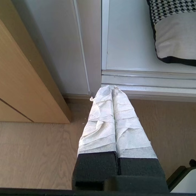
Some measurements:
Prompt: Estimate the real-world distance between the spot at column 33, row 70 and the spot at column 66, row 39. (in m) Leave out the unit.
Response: 0.129

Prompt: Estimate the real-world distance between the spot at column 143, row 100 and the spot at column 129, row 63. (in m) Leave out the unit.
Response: 0.173

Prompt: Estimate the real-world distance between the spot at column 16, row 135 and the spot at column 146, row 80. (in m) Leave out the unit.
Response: 0.580

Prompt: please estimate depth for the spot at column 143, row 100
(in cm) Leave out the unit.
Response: 77.8

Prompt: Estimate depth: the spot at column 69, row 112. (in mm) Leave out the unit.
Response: 685

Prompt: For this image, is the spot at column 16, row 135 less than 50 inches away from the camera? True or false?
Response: true

